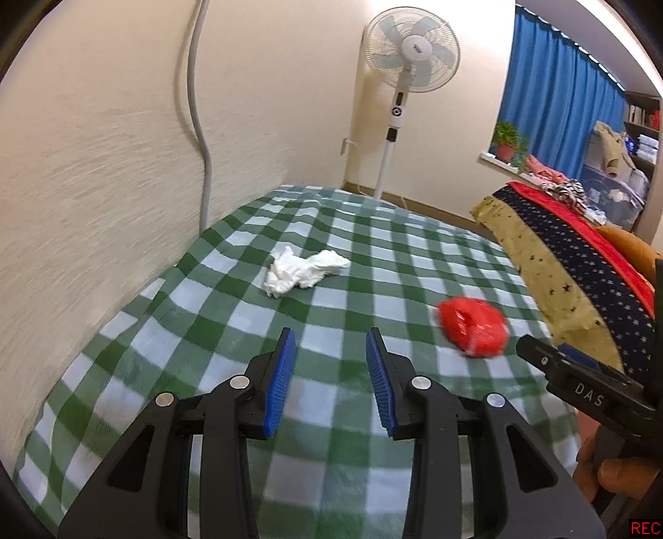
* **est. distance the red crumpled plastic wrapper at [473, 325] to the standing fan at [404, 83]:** 1143 mm
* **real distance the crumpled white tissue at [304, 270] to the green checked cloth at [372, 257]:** 120 mm
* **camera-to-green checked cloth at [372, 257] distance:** 331 mm
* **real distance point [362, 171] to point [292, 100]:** 1047 mm
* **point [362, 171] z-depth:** 1388 mm
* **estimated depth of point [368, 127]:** 1237 mm
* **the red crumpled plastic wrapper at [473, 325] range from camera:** 213 mm
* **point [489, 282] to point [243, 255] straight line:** 330 mm
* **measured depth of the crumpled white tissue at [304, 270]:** 242 mm
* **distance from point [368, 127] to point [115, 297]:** 1403 mm
